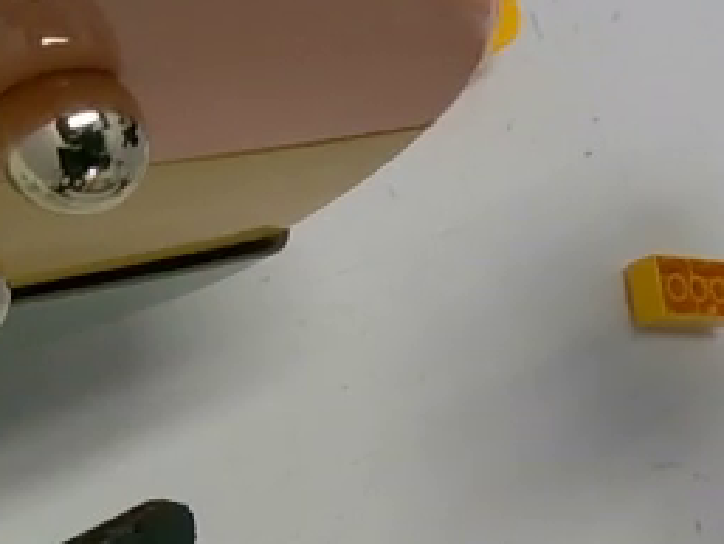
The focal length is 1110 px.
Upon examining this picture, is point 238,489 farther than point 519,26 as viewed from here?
No

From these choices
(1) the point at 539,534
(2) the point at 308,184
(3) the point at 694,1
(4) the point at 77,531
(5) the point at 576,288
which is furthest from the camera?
(3) the point at 694,1

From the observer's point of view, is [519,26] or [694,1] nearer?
[519,26]

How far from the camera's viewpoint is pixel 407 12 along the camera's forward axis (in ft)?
0.68

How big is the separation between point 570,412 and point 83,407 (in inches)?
8.78

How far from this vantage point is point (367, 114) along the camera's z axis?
253 millimetres

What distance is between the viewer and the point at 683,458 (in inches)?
21.16

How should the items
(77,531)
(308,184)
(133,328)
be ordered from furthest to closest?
1. (133,328)
2. (77,531)
3. (308,184)

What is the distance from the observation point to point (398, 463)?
0.45m

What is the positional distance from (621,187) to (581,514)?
17.6 cm

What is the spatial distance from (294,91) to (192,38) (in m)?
0.04

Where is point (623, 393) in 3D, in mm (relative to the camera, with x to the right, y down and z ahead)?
(128, 59, 528)

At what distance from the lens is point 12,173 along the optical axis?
18.6 cm

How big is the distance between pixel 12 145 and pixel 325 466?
10.47 inches

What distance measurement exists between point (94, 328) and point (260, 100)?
0.643ft

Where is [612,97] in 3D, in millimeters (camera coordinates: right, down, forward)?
(132, -92, 583)

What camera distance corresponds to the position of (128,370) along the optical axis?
400mm

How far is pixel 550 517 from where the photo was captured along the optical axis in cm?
48.2

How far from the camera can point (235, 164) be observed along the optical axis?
25.5 cm

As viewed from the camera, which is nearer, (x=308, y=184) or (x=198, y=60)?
(x=198, y=60)

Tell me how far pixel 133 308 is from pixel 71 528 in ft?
0.26

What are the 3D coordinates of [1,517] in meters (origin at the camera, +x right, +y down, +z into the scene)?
(-0.113, 0.078, 0.364)

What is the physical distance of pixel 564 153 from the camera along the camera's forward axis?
552mm
